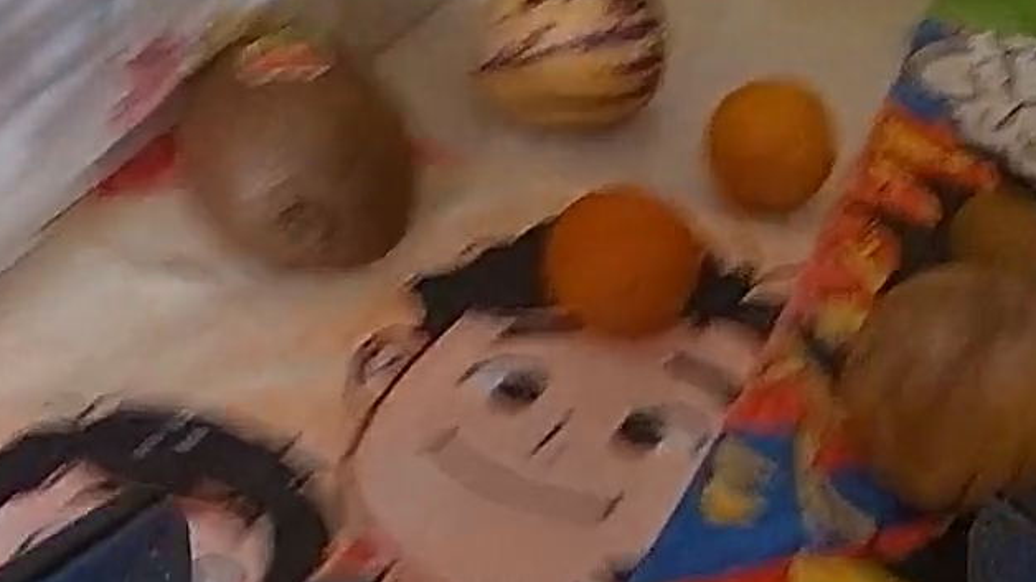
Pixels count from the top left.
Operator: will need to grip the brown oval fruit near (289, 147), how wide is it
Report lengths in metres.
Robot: 0.058 m
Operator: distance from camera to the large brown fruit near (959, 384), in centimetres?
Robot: 21.0 cm
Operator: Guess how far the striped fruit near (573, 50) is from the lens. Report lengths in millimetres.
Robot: 307 mm
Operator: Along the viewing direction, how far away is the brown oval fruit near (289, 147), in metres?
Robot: 0.256 m
